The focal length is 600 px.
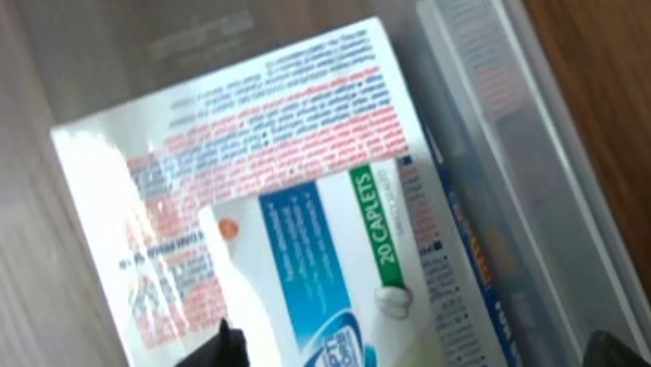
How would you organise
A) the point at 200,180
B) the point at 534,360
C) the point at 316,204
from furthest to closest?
the point at 534,360, the point at 200,180, the point at 316,204

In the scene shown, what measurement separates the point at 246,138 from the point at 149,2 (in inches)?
2.83

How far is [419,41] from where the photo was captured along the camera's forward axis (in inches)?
8.12

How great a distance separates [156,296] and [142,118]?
50mm

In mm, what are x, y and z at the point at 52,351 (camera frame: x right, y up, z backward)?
(-87, -54, -208)

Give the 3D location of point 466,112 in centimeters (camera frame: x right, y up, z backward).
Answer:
(5.0, 2.5, -20.4)

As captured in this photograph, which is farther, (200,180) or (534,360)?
(534,360)

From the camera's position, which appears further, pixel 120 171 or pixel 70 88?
pixel 70 88

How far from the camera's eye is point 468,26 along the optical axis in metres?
0.206

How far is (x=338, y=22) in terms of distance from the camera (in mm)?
207

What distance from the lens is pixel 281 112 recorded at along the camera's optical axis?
0.172 meters

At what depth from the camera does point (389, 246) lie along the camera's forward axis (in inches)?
5.79

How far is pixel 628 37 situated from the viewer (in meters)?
0.203

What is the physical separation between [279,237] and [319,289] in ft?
0.051

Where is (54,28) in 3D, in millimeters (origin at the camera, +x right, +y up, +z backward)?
(-90, 52, -212)

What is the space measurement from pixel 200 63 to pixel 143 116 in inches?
1.46

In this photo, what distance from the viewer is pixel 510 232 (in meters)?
0.203

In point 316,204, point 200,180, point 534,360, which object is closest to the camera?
point 316,204

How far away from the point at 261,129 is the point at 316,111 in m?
0.016

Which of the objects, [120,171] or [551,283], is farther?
[551,283]

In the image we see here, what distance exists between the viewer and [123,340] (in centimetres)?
17.6

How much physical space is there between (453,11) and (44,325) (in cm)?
17.2

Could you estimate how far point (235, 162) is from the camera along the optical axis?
173mm
